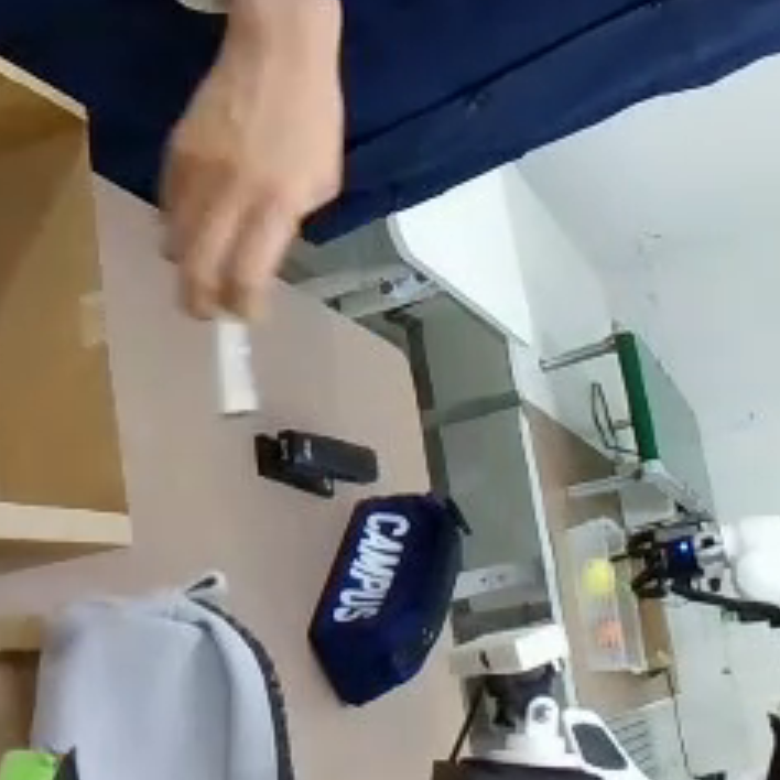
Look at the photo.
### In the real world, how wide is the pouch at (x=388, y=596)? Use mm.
~109 mm

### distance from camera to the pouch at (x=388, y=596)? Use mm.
~982 mm

